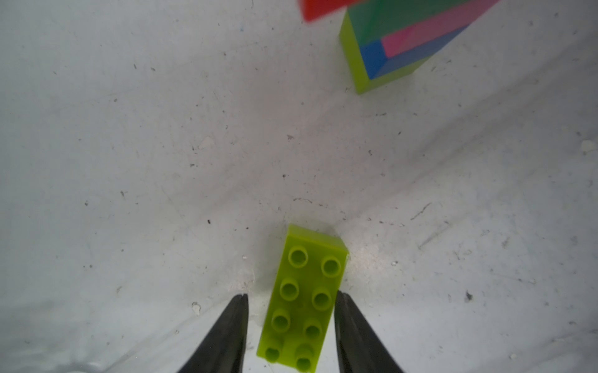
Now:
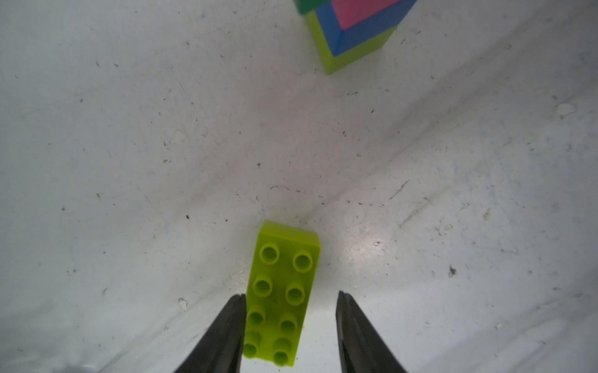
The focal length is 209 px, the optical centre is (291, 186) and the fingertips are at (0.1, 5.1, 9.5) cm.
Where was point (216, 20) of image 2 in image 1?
[254, 35]
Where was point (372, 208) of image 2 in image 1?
[392, 228]
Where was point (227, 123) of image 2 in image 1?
[256, 133]
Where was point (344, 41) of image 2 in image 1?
[384, 67]
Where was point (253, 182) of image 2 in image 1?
[277, 193]
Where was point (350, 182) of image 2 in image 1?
[373, 200]
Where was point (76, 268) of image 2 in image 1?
[93, 263]
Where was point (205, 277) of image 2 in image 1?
[220, 283]
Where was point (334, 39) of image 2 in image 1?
[374, 64]
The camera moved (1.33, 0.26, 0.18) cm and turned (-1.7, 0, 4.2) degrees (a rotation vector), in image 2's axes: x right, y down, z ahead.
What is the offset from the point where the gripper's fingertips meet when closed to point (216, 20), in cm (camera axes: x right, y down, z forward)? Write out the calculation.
Same point in image 1: (254, 35)
Lens distortion: small
With the camera's turn undone = (254, 35) rotated by (1.7, 0, -4.2) degrees = (242, 29)
Disparity in x = 242 - 216 = 26 px
Pixels from centre = 242 - 291 = -49 px
Depth = (focal length * move right - pixels from centre * move ahead) / disparity = (209 * 1.33 - (-49) * 0.18) / 26 = (277.97 - (-8.82)) / 26 = 286.79 / 26 = 11.0 cm
Right of the camera ~ -3.9 cm
Down from the camera ~ -8.2 cm
Offset = (right, down, depth) - fingertips = (-3.9, -8.2, 11.0) - (0.1, 5.1, 9.5) = (-4.0, -13.3, 1.5) cm
Would closing now pinch that exact spot? no
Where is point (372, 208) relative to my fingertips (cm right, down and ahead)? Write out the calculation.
Same point in image 1: (392, 228)
Lens distortion: small
With the camera's turn undone = (392, 228) rotated by (1.7, 0, -4.2) degrees = (394, 214)
Disparity in x = 394 - 372 = 22 px
Pixels from centre = 394 - 291 = 103 px
Depth = (focal length * move right - pixels from centre * move ahead) / disparity = (209 * 1.33 - 103 * 0.18) / 22 = (277.97 - 18.54) / 22 = 259.43 / 22 = 11.8 cm
Right of the camera = (x - centre x) * depth / focal length = (372 - 291) * 11.8 / 209 = 4.6 cm
Down from the camera = (y - centre y) * depth / focal length = (208 - 186) * 11.8 / 209 = 1.2 cm
Offset = (right, down, depth) - fingertips = (4.6, 1.2, 11.8) - (0.1, 5.1, 9.5) = (4.5, -3.9, 2.3) cm
Would closing now pinch that exact spot? no
